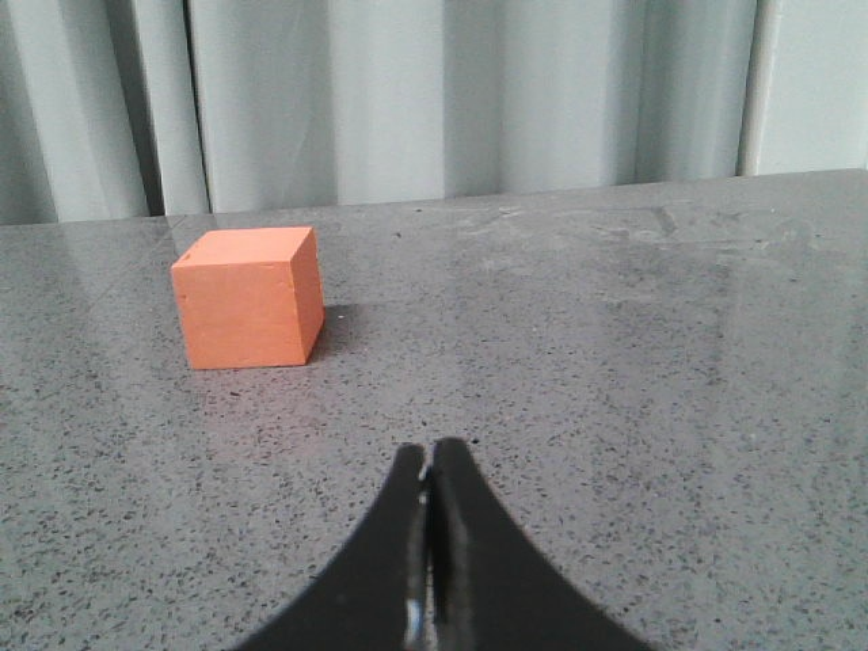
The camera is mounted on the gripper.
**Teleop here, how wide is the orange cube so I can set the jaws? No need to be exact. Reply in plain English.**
A gripper closing on the orange cube needs an opening of about 79 mm.

